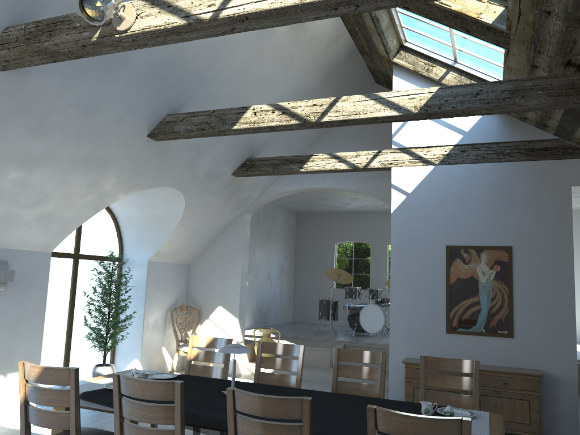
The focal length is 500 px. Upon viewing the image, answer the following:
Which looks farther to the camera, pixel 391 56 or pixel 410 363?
pixel 391 56

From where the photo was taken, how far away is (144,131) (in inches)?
215

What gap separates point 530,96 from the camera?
4.14 meters

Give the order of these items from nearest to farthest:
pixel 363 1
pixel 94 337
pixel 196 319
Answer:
pixel 363 1
pixel 94 337
pixel 196 319

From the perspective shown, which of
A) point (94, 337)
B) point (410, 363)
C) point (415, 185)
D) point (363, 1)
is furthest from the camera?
point (94, 337)

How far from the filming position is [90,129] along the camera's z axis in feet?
16.2

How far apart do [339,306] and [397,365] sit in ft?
22.8

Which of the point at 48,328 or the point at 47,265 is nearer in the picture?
the point at 47,265

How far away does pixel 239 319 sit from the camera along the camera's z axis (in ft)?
27.6

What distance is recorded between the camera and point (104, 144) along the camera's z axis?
5.23m

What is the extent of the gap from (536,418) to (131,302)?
18.7ft

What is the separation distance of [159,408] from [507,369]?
4.20m

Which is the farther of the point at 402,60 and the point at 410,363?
the point at 402,60

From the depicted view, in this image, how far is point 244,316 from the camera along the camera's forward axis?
8588 millimetres

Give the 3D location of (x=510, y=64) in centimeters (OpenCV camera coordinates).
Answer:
(208, -144, 474)

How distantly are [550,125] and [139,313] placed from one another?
20.2 feet

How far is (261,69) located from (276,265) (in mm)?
7215

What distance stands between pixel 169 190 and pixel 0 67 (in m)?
3.14

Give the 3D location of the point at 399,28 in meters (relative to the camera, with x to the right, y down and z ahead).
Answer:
(1.33, -2.30, 6.11)

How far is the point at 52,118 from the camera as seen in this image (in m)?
4.55

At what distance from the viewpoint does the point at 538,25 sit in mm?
3843

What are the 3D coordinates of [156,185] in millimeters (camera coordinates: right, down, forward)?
(-1695, -407, 6383)

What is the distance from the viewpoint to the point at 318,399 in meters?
3.61
